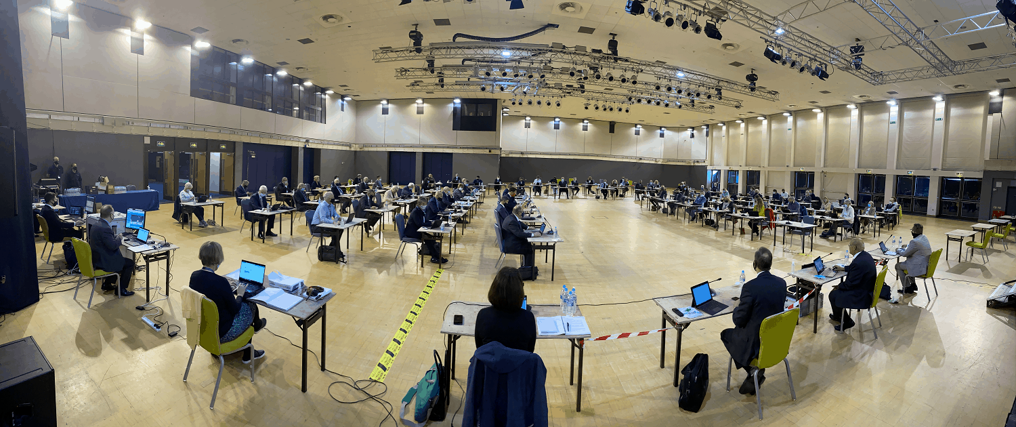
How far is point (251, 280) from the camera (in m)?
4.129
